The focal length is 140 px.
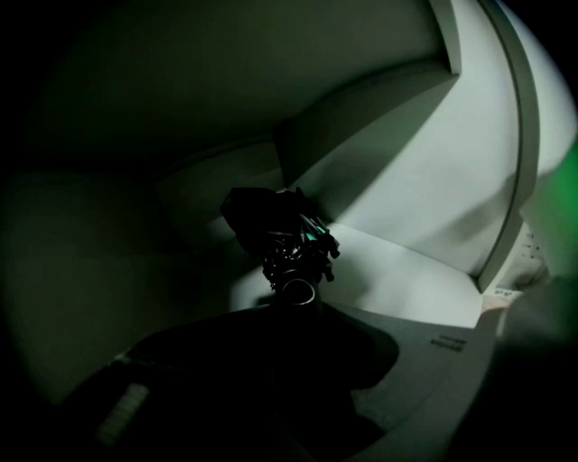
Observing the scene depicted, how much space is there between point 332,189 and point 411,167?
0.129m

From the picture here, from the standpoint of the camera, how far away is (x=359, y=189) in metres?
0.181

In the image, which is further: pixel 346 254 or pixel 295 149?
pixel 295 149

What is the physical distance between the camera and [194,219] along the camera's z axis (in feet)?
0.835

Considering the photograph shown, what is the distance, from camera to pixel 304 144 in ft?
0.734

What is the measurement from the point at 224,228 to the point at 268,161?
0.616ft

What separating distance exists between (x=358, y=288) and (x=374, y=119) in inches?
7.39

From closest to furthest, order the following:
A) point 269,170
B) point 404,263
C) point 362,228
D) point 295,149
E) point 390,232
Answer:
point 404,263 → point 390,232 → point 362,228 → point 295,149 → point 269,170

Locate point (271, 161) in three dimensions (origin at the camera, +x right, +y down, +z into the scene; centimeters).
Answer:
(-4.6, -16.8, 29.7)

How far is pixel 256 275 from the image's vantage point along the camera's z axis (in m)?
0.177

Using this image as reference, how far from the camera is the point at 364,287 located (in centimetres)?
12.3

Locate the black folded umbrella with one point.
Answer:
(275, 236)

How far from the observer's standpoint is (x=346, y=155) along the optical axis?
0.562ft

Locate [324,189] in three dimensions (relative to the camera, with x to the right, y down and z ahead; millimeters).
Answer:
(61, -80, 240)

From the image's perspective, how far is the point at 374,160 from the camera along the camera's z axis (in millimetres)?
141

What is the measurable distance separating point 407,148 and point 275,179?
27.0 cm

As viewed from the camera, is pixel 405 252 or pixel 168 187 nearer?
pixel 405 252

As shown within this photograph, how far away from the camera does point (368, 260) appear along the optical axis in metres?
0.153
